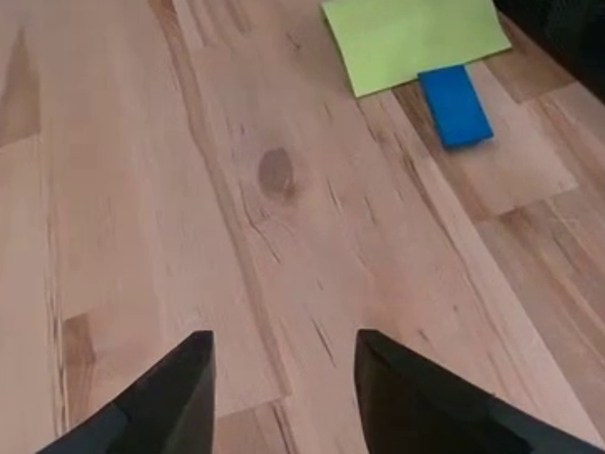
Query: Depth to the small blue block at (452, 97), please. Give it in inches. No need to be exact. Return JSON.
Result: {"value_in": 9}
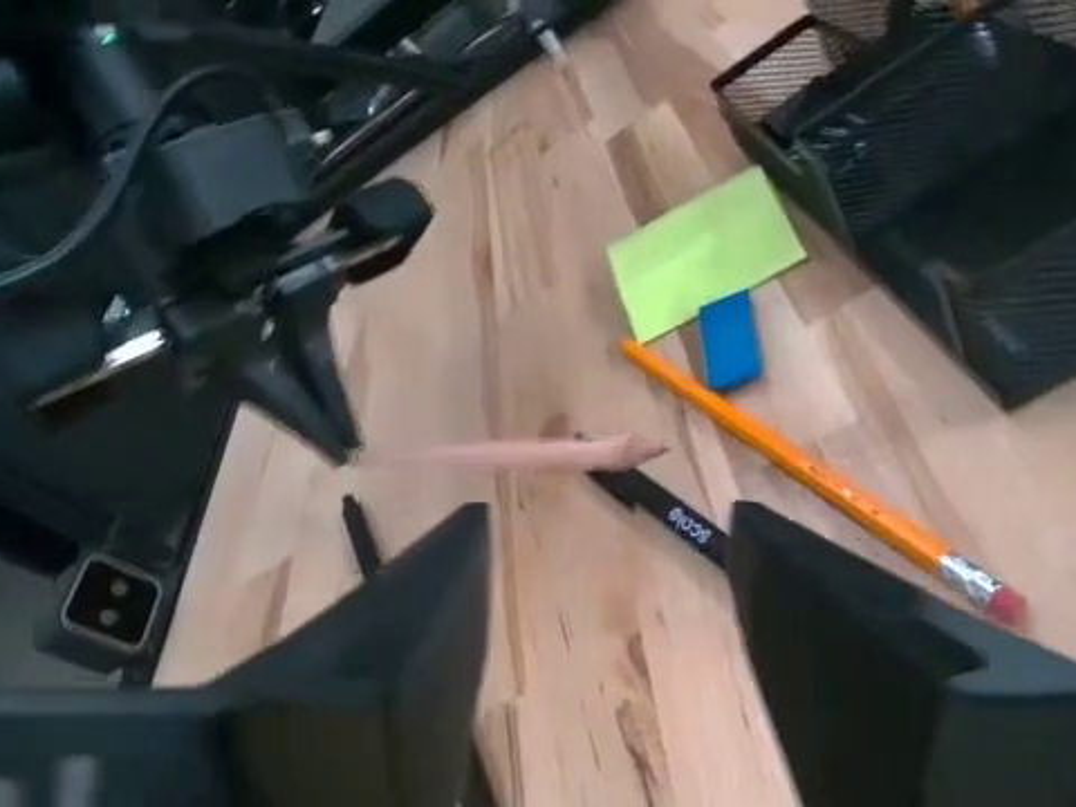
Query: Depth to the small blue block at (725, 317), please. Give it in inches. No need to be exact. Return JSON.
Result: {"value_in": 11}
